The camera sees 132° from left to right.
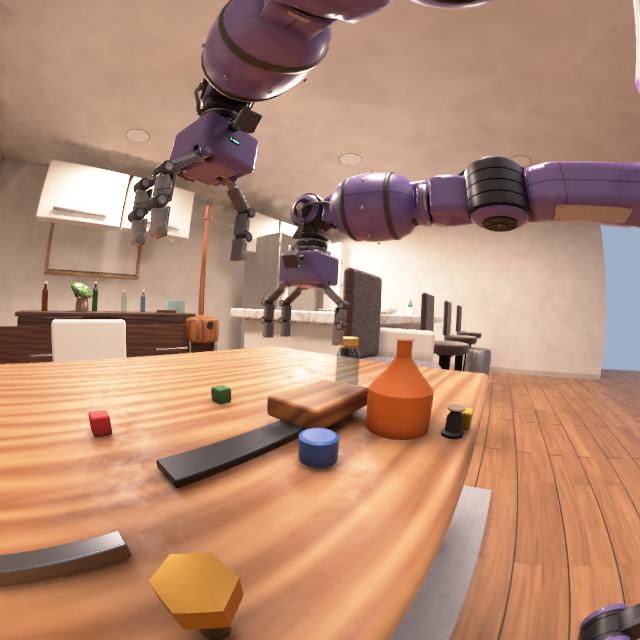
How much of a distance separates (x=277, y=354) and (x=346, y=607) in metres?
1.022

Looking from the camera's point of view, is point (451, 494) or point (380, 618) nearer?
point (380, 618)

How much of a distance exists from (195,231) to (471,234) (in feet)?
16.288

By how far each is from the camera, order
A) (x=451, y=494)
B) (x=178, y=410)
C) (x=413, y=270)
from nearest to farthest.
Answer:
(x=451, y=494) → (x=178, y=410) → (x=413, y=270)

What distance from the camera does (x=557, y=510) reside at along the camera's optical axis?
787mm

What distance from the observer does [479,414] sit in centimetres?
45.5

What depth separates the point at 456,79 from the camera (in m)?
1.401

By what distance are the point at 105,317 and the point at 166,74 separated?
2.195 meters

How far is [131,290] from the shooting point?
11.062ft

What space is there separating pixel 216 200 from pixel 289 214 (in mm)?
1460

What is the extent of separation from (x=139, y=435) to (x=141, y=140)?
3.385 m

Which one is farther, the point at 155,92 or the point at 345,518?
the point at 155,92

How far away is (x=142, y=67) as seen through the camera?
1194mm

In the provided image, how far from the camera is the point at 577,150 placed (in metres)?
1.645

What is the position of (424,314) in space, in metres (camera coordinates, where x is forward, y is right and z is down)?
(2.088, 0.823, -0.043)

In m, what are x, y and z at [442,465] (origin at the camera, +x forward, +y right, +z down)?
(0.283, 0.149, 0.177)

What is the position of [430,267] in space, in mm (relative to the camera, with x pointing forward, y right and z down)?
(5082, 2159, -1026)

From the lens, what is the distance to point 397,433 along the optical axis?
365 mm

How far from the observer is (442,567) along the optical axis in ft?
2.158

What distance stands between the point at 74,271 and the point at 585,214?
4365 mm

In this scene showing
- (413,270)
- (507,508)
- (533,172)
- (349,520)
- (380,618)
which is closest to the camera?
(380,618)

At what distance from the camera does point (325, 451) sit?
286mm

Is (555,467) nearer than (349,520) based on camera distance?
No
